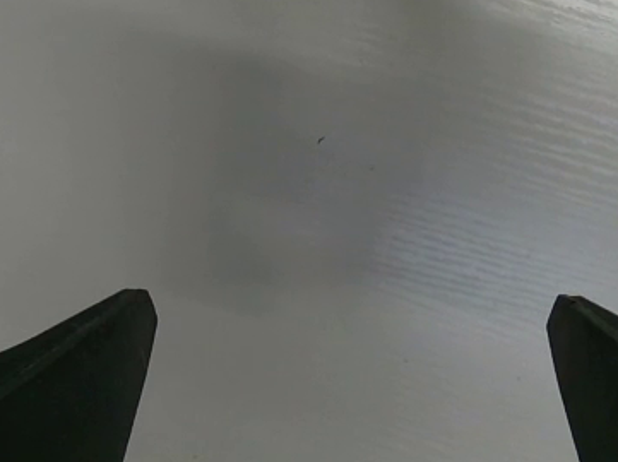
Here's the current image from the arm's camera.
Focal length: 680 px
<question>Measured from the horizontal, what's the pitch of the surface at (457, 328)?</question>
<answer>about 0°</answer>
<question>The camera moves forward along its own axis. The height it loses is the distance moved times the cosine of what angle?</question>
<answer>about 25°</answer>
